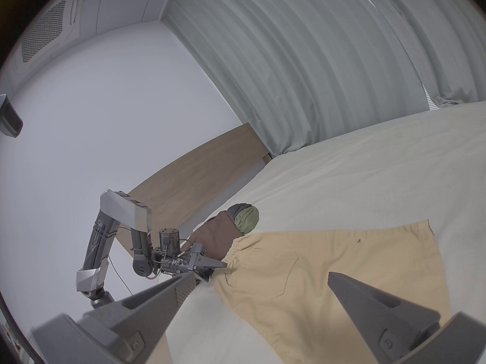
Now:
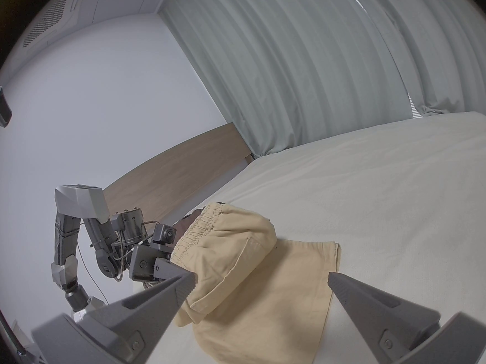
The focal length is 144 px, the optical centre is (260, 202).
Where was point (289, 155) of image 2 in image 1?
[308, 153]
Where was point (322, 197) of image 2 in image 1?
[351, 194]
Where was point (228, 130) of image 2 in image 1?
[244, 131]
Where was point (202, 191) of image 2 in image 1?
[223, 193]
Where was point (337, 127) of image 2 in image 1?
[355, 122]
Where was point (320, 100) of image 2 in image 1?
[335, 96]
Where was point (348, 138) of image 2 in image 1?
[368, 133]
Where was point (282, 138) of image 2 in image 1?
[299, 136]
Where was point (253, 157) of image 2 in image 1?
[270, 156]
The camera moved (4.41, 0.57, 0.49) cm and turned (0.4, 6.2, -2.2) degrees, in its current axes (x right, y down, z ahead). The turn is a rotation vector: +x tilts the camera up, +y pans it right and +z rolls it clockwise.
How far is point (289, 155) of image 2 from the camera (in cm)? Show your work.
Same point in image 1: (308, 153)
Lens distortion: small
Corrected for the turn = (308, 153) rotated by (-0.4, -6.2, 2.2) degrees = (293, 157)
Shift in x = 293 − 289 = 4 px, too small to triangulate
Estimated depth ≈ 99.8 cm
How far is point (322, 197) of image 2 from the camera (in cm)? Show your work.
Same point in image 1: (351, 194)
Lens distortion: too large to triangulate
Estimated depth ≈ 39.6 cm
